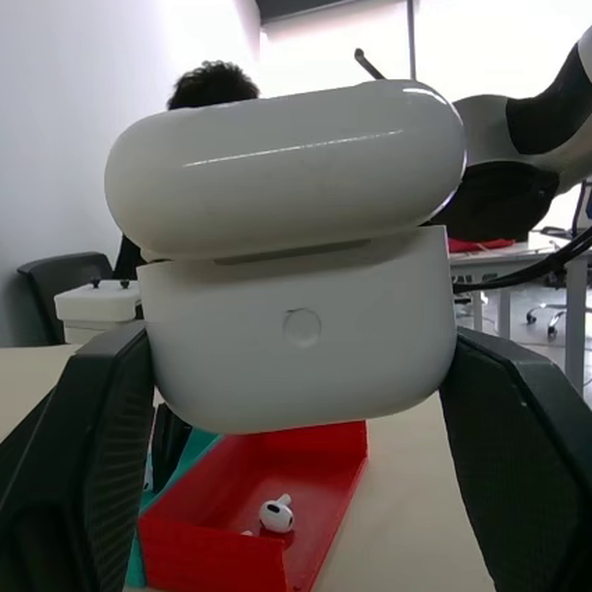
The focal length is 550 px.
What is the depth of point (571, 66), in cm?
27.8
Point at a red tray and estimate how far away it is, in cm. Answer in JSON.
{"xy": [236, 564], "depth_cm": 23.6}
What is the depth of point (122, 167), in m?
0.078
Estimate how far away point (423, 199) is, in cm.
7.7
